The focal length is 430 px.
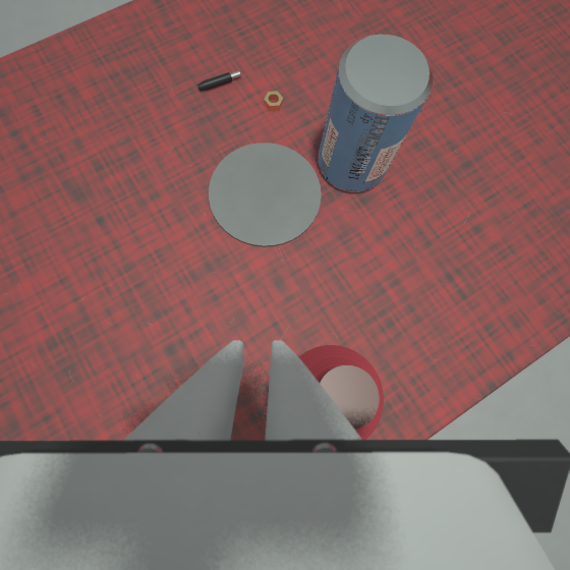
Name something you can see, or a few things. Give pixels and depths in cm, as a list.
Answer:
- coaster (265, 194): 39.4 cm
- bottle (348, 385): 20.7 cm
- plug (218, 80): 41.8 cm
- can (372, 110): 28.9 cm
- nut (273, 97): 42.1 cm

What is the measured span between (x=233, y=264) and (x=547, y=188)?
1.016 feet

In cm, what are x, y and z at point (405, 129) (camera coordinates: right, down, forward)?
(8.9, -11.4, 31.7)

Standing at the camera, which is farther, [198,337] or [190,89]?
[190,89]

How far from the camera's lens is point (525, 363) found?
0.371 m

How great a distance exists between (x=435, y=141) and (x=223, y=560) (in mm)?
433

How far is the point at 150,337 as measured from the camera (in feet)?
1.184

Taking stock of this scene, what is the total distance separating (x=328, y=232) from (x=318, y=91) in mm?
151

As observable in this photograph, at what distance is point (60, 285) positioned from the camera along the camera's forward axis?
368 mm

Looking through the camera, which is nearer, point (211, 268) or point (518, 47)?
point (211, 268)

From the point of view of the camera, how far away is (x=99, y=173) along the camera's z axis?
396 millimetres

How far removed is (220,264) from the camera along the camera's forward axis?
380 millimetres

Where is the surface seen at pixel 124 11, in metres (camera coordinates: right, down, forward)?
(-0.165, -0.281, 0.442)

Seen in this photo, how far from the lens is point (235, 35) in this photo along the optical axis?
0.442 m

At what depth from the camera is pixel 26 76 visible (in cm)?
41.7

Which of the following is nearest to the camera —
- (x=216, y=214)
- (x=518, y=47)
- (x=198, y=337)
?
(x=198, y=337)

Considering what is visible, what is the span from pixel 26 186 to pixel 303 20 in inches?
12.65

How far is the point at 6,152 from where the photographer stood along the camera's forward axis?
39.6cm
